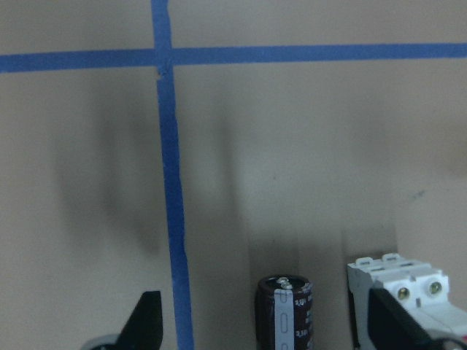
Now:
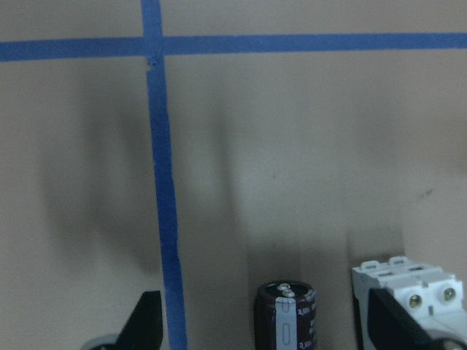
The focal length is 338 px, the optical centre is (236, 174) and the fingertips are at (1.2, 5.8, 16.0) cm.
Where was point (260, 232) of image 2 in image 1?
[261, 230]
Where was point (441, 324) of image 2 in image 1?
[432, 318]
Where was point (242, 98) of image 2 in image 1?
[245, 104]
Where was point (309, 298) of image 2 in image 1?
[305, 290]
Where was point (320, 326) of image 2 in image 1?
[316, 317]
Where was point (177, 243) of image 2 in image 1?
[184, 238]
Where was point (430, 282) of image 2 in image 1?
[418, 276]
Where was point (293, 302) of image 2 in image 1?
[290, 293]
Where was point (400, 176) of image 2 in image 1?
[394, 178]
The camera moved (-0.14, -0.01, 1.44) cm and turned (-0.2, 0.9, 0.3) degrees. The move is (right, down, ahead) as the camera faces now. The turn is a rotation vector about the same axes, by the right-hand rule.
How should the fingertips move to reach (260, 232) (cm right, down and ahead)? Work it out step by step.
Match in image 1: (261, 230)
Lens distortion: small
Corrected for the turn = (261, 230) rotated by (0.2, -0.9, -0.3) degrees = (256, 229)
Shift in x = 256 - 260 = -4 px, too small to triangulate
Depth ≈ 19.1 cm
Right of the camera = (x - centre x) · depth / focal length = (260 - 236) · 19.1 / 338 = 1.4 cm
Down from the camera = (y - centre y) · depth / focal length = (232 - 174) · 19.1 / 338 = 3.3 cm
From the fingertips = (right, down, depth) - fingertips = (1.4, 3.3, 19.1) - (1.2, 5.8, 16.0) = (0.2, -2.5, 3.1) cm
Between the fingers? no
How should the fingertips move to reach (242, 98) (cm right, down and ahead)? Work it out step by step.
Match in image 1: (245, 104)
Lens distortion: small
Corrected for the turn = (245, 104) rotated by (0.2, -0.9, -0.3) degrees = (239, 103)
Shift in y = 103 - 98 = 5 px, too small to triangulate
Depth ≈ 18.8 cm
Right of the camera = (x - centre x) · depth / focal length = (242 - 236) · 18.8 / 338 = 0.3 cm
Down from the camera = (y - centre y) · depth / focal length = (98 - 174) · 18.8 / 338 = -4.2 cm
From the fingertips = (right, down, depth) - fingertips = (0.3, -4.2, 18.8) - (1.2, 5.8, 16.0) = (-0.9, -10.0, 2.8) cm
Between the fingers? no
